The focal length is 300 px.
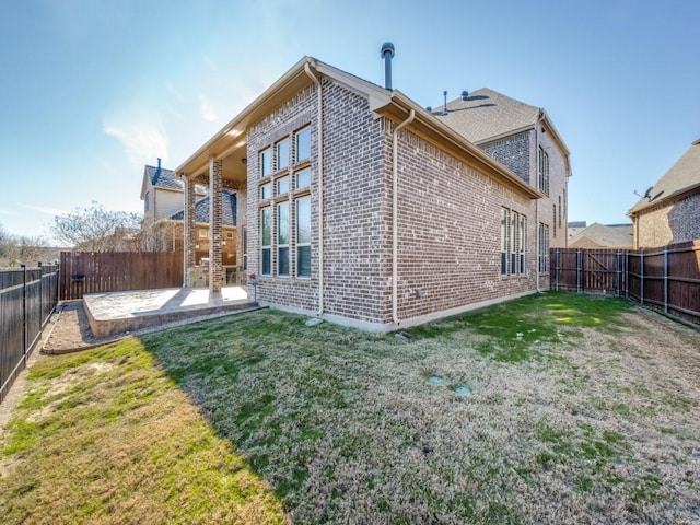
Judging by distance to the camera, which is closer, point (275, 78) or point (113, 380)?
point (113, 380)

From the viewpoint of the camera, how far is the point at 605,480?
188 cm

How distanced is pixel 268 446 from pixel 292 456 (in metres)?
0.25

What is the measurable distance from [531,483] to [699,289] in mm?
7987

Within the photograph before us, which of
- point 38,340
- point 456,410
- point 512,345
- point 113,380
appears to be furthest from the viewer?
point 38,340

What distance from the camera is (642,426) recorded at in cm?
253

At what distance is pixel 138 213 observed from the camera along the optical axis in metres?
17.6

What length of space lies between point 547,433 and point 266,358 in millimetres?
3241

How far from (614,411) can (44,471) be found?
477 cm

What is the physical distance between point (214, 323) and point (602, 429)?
20.2 ft

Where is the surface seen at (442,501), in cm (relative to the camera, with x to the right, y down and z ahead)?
(53, 138, 174)

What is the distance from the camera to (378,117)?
514 centimetres

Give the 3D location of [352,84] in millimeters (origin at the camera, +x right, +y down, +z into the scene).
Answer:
(48, -3092, 5262)

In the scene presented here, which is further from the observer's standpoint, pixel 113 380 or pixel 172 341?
pixel 172 341

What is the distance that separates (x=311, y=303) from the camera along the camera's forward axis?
20.9 feet

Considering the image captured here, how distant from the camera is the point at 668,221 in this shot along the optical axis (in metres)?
16.5

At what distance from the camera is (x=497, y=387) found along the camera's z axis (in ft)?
10.6

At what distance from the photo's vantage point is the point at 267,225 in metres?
7.70

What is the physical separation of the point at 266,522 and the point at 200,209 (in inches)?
696

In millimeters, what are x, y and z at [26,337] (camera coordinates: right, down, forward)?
(-5034, 1167, 4711)

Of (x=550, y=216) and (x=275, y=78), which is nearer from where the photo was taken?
(x=275, y=78)

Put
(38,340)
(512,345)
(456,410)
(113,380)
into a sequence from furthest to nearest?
(38,340) > (512,345) > (113,380) > (456,410)

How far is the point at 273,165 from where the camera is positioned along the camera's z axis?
7449 millimetres
